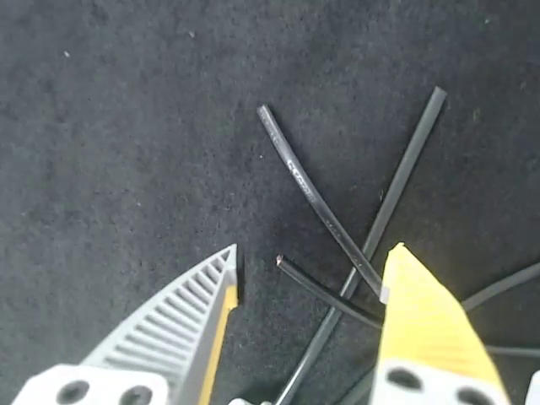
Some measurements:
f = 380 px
the spot at pixel (507, 272) observed depth (millimeters)	141
viewer distance to the spot at pixel (83, 277) (millimeters)	148
the spot at pixel (82, 179) z distance from camera (millimeters)	142
